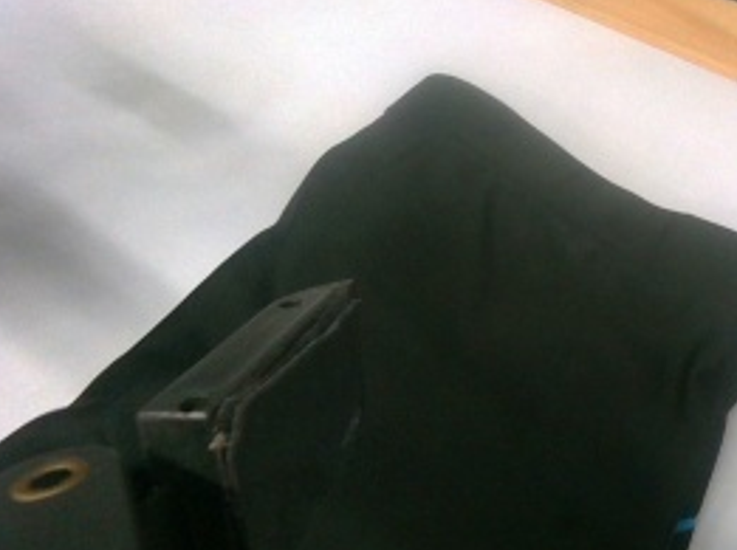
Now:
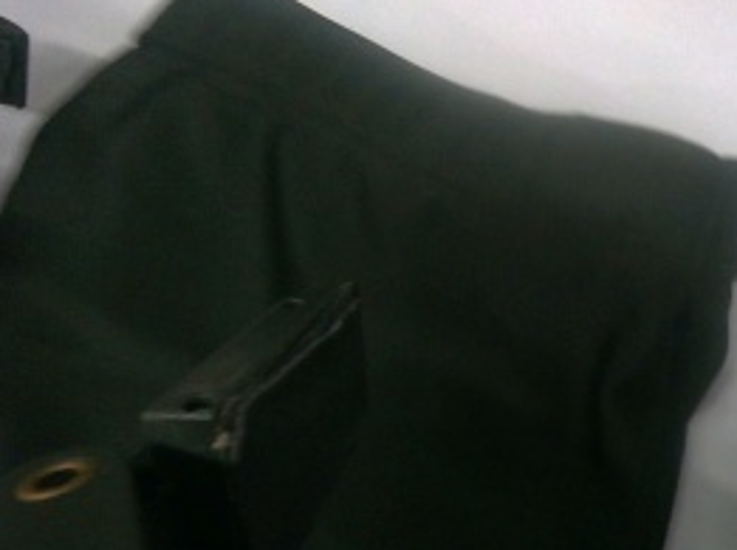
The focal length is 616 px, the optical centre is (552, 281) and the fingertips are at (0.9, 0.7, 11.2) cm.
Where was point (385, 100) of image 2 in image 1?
[564, 182]
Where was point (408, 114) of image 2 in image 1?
[579, 194]
